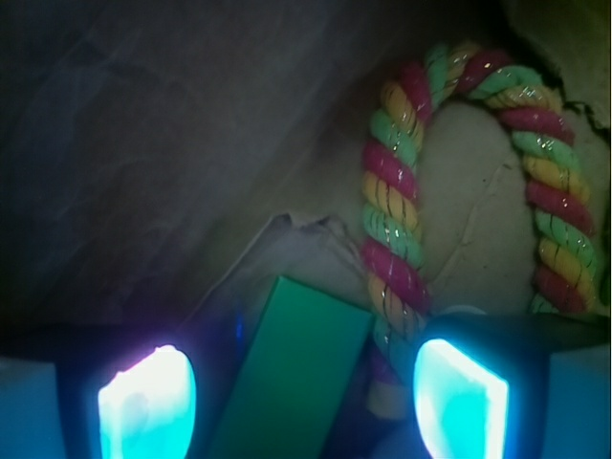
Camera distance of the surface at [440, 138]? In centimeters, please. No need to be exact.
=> approx. 14 centimeters
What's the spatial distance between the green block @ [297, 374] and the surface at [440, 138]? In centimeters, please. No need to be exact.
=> approx. 12 centimeters
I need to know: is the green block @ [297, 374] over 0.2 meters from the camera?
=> no
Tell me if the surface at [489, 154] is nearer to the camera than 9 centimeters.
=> no
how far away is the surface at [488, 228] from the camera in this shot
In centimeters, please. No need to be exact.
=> approx. 13 centimeters
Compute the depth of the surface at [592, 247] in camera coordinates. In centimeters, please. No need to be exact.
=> approx. 11 centimeters
